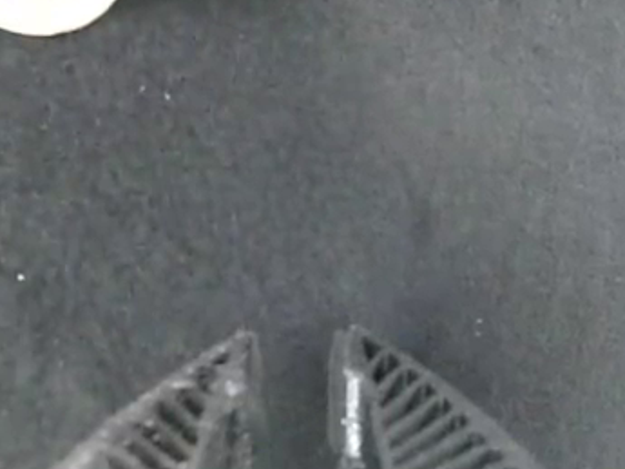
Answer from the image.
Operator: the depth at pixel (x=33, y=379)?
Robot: 15.2 cm
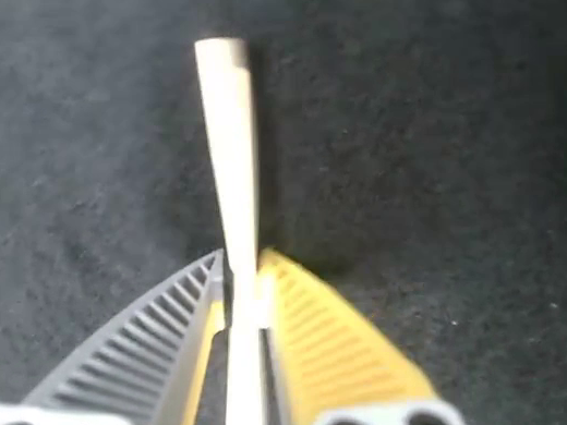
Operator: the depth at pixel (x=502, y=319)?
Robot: 12.4 cm
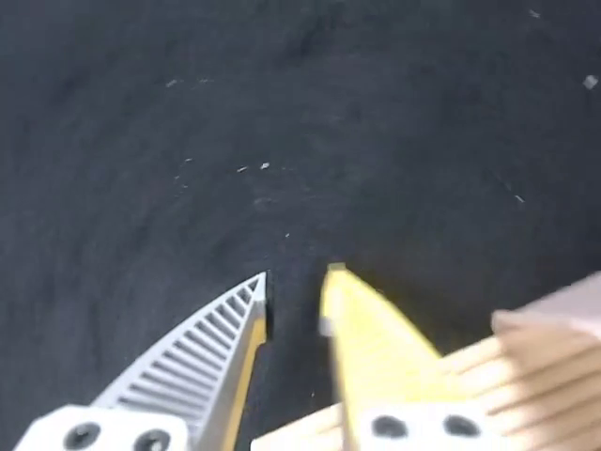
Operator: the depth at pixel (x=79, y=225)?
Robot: 16.0 cm
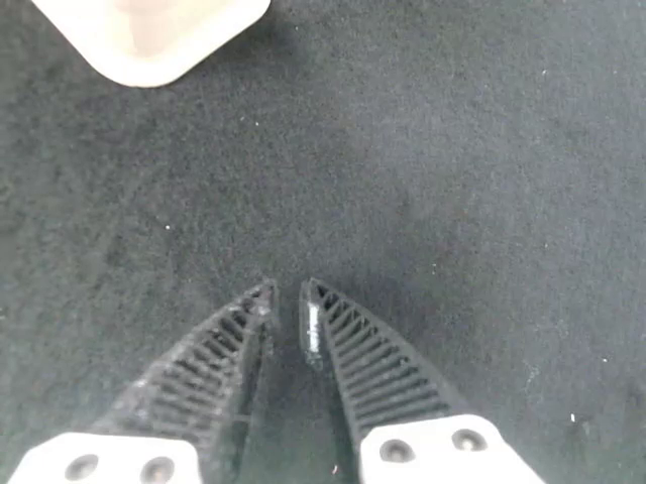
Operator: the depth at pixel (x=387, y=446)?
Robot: 7.9 cm
